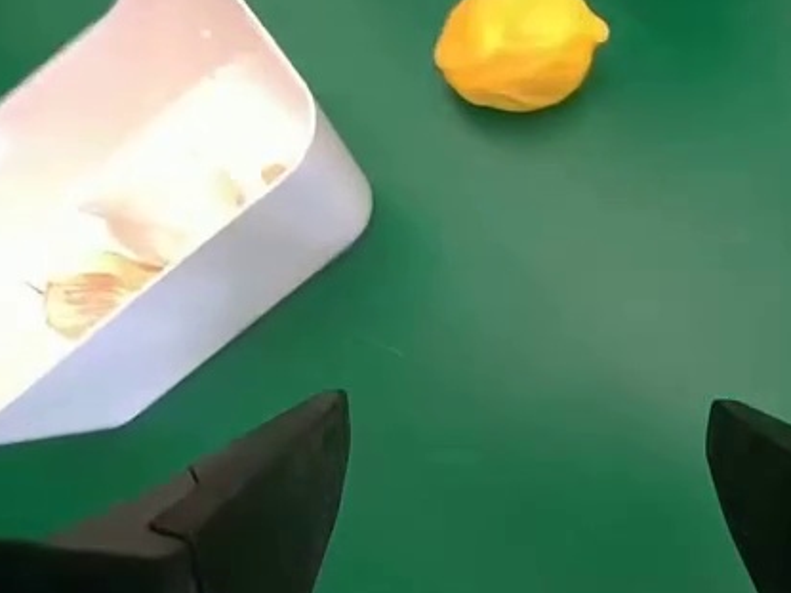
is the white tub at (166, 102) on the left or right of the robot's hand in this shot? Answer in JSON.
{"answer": "left"}
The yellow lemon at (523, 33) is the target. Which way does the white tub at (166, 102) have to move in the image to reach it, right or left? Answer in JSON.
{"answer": "right"}
